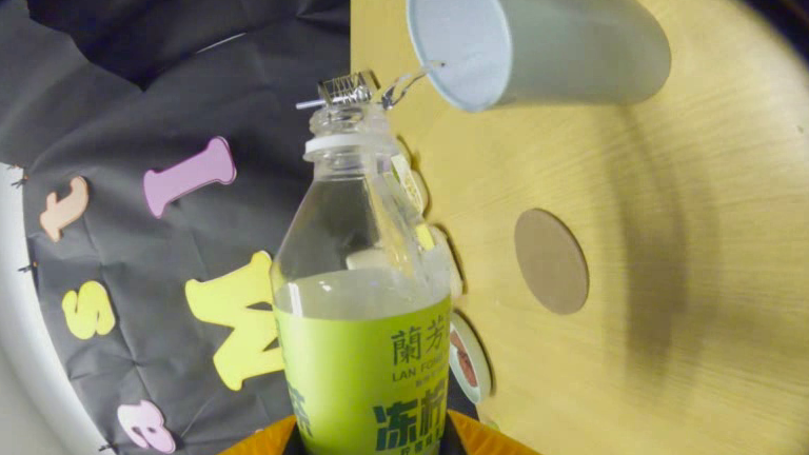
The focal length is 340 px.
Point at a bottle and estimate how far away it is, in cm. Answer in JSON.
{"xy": [358, 277], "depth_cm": 9.5}
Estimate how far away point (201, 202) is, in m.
0.756
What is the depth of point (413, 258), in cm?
10.0
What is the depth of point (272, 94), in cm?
72.2
